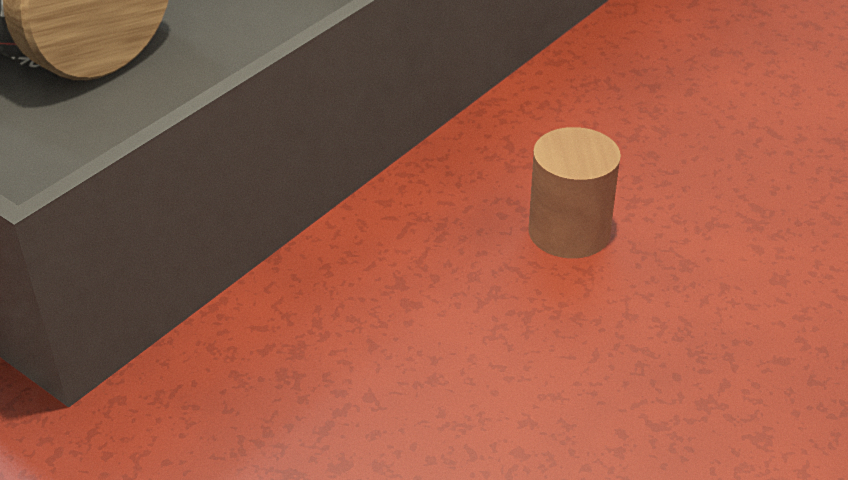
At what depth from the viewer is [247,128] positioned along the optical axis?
0.392m

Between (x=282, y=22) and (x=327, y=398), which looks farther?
(x=282, y=22)

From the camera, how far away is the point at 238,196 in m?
0.403

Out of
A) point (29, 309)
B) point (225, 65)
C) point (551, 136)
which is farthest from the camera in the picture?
point (225, 65)

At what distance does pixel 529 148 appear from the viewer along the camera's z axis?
479 millimetres

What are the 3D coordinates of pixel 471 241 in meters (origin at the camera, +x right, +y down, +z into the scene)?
(0.017, 0.001, 0.437)

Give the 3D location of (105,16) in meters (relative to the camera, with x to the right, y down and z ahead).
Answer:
(-0.128, -0.090, 0.490)

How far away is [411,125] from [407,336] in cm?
10.3

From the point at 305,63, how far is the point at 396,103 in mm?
62

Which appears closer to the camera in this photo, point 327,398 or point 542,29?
point 327,398

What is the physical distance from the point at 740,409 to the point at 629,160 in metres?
0.127

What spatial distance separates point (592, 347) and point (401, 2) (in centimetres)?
13.9

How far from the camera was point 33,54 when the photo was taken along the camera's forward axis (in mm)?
473

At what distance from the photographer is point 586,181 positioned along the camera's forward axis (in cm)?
40.7

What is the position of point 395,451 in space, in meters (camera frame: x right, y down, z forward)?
(-0.009, 0.063, 0.366)

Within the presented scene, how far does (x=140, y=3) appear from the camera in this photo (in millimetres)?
502

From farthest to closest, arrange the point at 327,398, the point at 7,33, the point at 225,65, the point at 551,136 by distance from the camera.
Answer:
the point at 225,65 → the point at 7,33 → the point at 551,136 → the point at 327,398

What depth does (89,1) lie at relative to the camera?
480 millimetres

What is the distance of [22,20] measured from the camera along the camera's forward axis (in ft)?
1.512

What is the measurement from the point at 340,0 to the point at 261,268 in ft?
0.585

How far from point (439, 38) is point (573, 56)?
0.089 m

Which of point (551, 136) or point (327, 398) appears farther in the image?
point (551, 136)

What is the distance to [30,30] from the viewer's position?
18.26 inches
